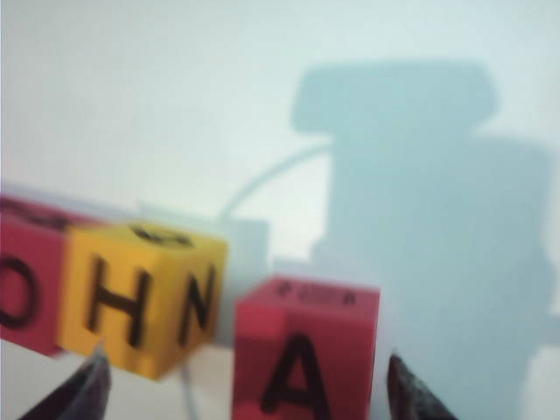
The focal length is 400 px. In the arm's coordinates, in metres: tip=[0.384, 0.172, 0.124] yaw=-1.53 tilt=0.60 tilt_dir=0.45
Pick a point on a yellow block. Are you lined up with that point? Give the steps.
Yellow block: pixel (143, 282)
Where the gripper would land, going straight down: (286, 323)
Gap right in the image ≈ -0.058 m
Gap up in the image ≈ 0.008 m
Image right, in the arm's axes = (cos(yaw), sin(yaw)) = (cos(-1.53), sin(-1.53)) = (0.041, -0.999)
Image up, in the arm's axes = (-sin(yaw), cos(yaw)) = (0.999, 0.041)
Move = gap right × image right + gap up × image up = -0.058 × (0.041, -0.999) + 0.008 × (0.999, 0.041) = (0.006, 0.058) m
New position = tip + move = (0.384, 0.172) + (0.006, 0.058) = (0.390, 0.230) m
Length of the move = √(0.006² + 0.058²) = 0.058 m
Lined up (within 0.02 m)? 0.058 ≥ 0.02, so no
